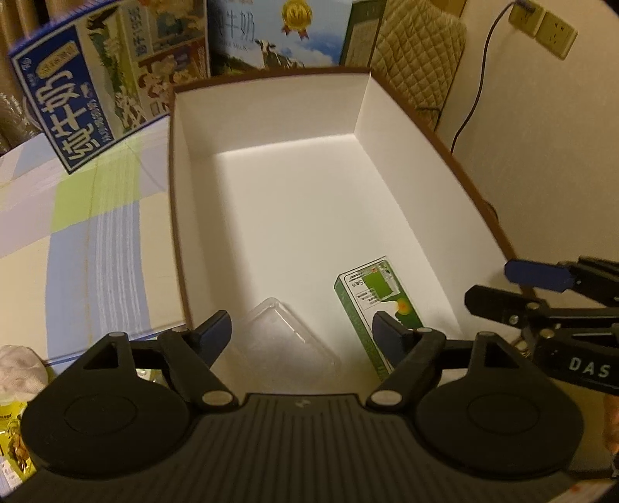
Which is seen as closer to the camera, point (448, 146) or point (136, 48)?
point (136, 48)

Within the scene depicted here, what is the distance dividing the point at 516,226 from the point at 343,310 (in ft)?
2.016

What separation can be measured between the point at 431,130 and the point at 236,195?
0.231 m

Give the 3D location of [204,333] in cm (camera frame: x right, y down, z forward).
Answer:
(-4.0, 3.6, 11.1)

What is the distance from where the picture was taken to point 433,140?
258 mm

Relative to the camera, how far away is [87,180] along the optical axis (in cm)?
32.5

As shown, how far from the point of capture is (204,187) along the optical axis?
333 mm

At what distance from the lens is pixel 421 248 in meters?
0.324

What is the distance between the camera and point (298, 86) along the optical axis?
0.310 metres

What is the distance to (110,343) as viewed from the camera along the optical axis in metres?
0.077

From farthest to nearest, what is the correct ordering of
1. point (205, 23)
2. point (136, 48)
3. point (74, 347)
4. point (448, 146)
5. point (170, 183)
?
point (448, 146) > point (205, 23) > point (136, 48) > point (74, 347) > point (170, 183)

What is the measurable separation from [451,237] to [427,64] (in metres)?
0.538

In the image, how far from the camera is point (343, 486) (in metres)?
0.036

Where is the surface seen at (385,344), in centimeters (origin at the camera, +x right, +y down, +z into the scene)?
(3.8, 4.6, 12.5)

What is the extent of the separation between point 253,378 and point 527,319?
21.9cm

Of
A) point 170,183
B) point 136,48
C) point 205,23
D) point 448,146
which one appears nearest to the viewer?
point 170,183

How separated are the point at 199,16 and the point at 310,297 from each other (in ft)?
1.336

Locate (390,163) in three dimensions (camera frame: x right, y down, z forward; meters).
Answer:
(0.110, -0.104, 0.344)

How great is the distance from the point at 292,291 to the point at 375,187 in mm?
178

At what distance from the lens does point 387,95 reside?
304 millimetres

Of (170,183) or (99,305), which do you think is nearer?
(170,183)

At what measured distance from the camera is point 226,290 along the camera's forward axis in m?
0.277

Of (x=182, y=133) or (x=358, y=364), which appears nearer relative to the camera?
(x=358, y=364)
